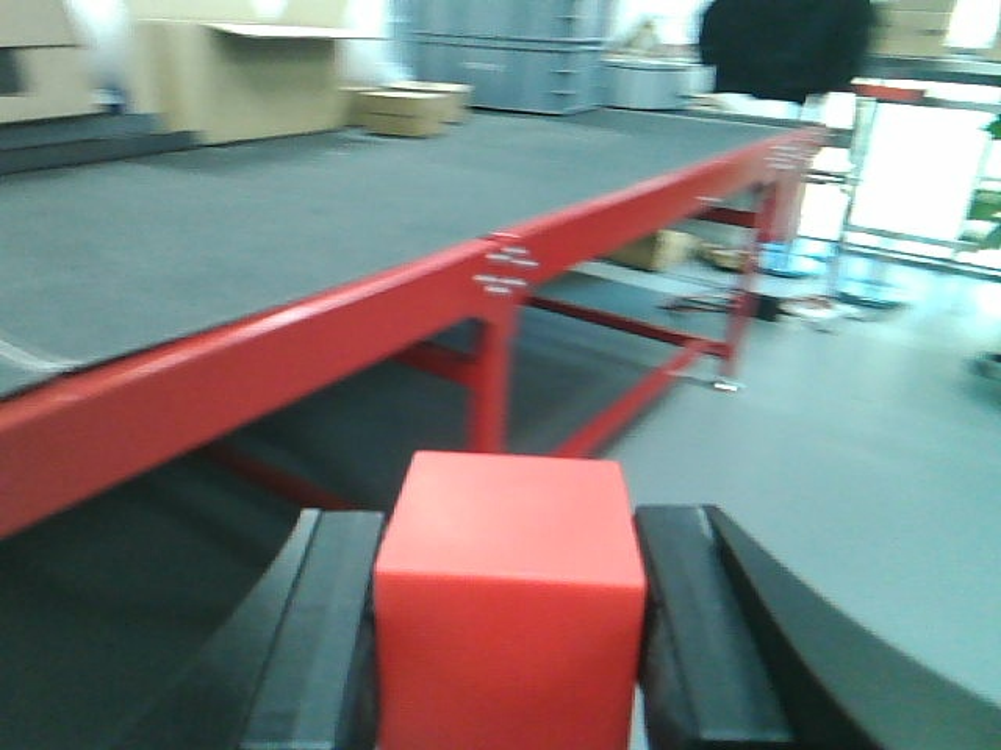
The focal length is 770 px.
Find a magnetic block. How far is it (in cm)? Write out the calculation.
Location: (512, 585)
Edges: (376, 601), (643, 601)
Apparent span = 643 - 376 = 267 px
Real span ~ 3.4 cm
Distance from the camera = focal length * real span / apparent span = 770 * 3.4 / 267 = 9.8 cm
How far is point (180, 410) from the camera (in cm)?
74.5
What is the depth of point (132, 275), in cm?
92.3
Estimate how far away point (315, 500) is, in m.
1.675
